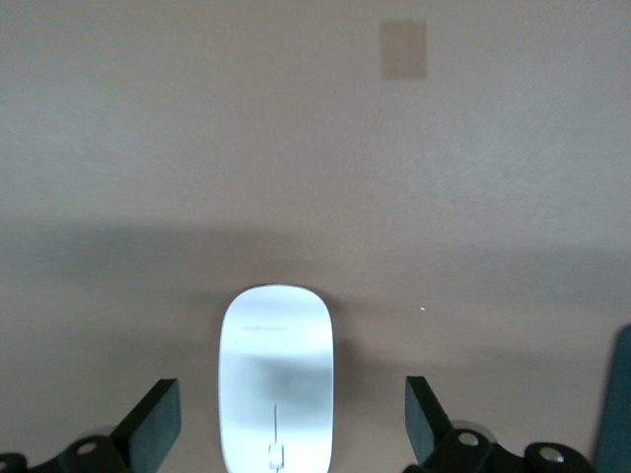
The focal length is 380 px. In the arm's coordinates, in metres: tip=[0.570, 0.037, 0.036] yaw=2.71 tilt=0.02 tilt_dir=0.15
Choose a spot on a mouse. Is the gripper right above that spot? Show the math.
Mouse: at (277, 329)
Spot straight below the gripper: (299, 356)
Error right in the picture ≈ -0.012 m
Error up in the picture ≈ 0.013 m
Picture right, in the arm's axes = (cos(yaw), sin(yaw)) = (cos(2.71), sin(2.71)) = (-0.908, 0.418)
Picture up, in the arm's axes = (-sin(yaw), cos(yaw)) = (-0.418, -0.908)
Move = error right × picture right + error up × picture up = -0.012 × (-0.908, 0.418) + 0.013 × (-0.418, -0.908) = (0.005, -0.017) m
Goal = tip + move = (0.570, 0.037) + (0.005, -0.017) = (0.575, 0.020) m
Length of the move = √(0.005² + (-0.017)²) = 0.018 m
Lined up (within 0.02 m)? 0.018 < 0.02, so yes
